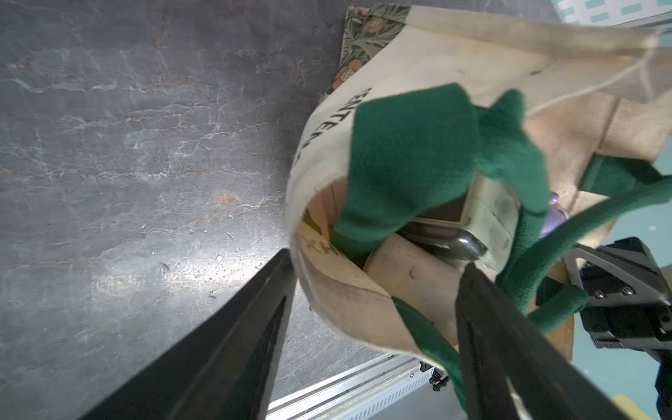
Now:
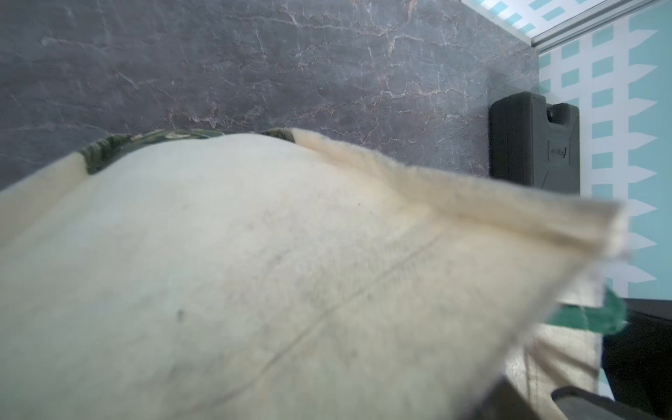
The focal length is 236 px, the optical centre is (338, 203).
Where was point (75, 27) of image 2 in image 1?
[311, 53]
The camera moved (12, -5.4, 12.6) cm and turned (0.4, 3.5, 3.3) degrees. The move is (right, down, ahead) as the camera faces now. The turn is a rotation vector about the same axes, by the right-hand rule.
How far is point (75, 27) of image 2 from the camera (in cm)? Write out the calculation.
Match in image 1: (311, 53)
Lens distortion: small, but non-square pixels can throw off triangulation
Depth: about 16.0 cm
